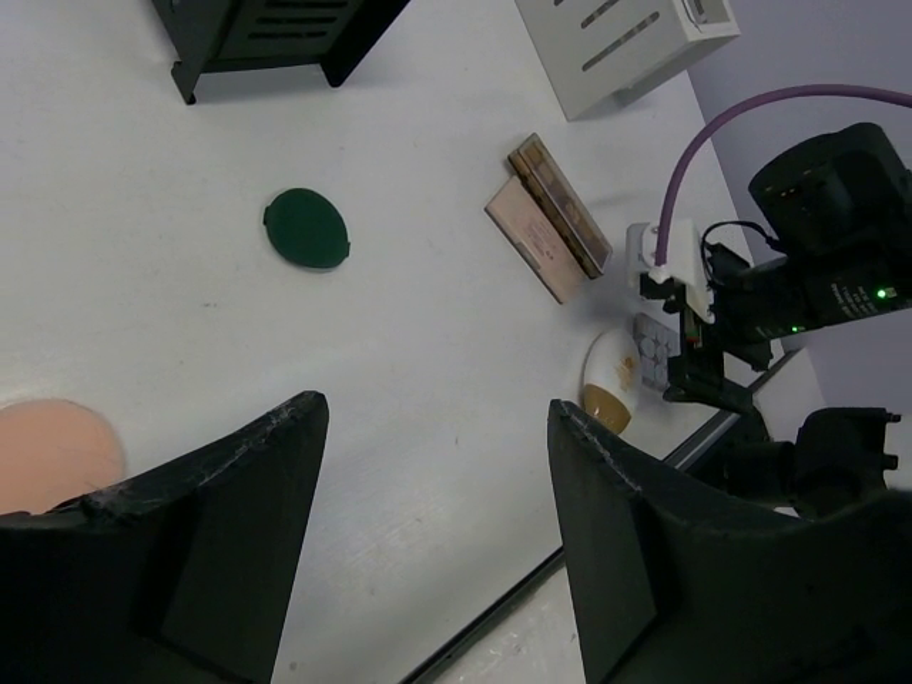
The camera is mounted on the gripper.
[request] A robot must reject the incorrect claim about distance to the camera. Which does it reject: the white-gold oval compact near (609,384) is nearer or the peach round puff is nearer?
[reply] The white-gold oval compact is nearer
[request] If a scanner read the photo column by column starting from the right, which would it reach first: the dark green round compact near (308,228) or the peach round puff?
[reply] The dark green round compact
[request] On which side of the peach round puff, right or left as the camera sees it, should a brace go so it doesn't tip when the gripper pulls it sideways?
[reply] Right
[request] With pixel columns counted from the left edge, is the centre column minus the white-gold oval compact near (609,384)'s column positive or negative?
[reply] Negative
